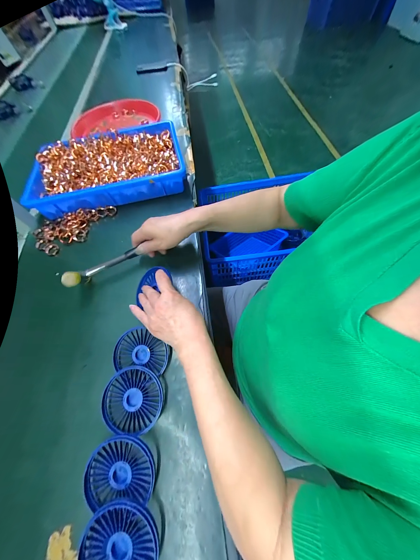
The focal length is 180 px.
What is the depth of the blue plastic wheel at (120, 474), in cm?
23.6
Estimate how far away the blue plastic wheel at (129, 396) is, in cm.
26.9
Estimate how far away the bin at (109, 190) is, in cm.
47.6
